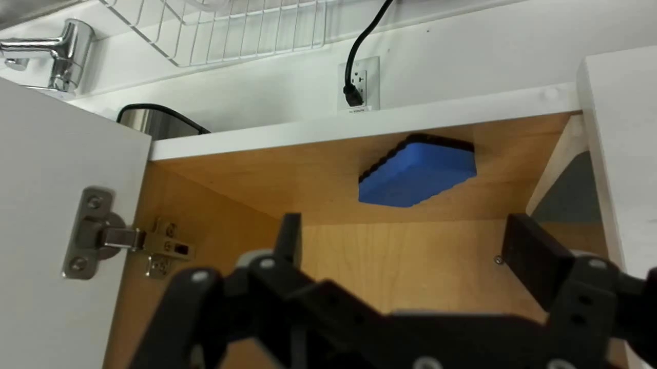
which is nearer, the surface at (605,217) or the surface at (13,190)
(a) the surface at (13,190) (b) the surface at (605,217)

b

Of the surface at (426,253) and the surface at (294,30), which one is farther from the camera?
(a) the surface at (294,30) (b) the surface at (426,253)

a

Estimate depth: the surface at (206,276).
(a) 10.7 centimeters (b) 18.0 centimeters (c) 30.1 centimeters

a

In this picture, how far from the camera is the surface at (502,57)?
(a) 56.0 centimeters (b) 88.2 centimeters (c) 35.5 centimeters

a

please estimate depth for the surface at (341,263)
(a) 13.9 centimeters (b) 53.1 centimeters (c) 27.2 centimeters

b

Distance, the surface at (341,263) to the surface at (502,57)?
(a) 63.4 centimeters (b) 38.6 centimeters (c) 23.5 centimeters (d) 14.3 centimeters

b

